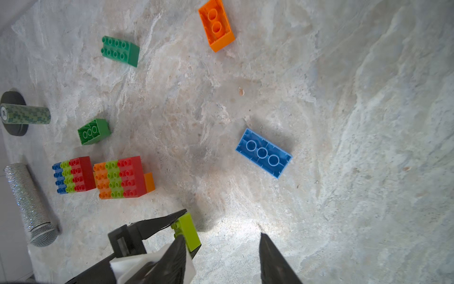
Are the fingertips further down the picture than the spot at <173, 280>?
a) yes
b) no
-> b)
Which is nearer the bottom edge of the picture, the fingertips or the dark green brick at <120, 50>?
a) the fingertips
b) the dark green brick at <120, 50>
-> a)
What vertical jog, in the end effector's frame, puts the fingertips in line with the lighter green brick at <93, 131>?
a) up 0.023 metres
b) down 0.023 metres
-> b)
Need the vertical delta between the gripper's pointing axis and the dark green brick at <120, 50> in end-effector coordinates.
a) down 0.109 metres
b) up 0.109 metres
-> b)
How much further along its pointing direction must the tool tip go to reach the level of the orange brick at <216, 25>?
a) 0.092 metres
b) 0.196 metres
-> b)
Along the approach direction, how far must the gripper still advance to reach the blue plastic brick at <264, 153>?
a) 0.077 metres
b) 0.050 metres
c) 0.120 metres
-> c)
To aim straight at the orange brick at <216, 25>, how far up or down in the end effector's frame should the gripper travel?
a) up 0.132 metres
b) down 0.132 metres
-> a)
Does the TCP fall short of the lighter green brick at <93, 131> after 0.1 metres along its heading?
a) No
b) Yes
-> b)
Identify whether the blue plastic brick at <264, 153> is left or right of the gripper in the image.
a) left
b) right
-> b)
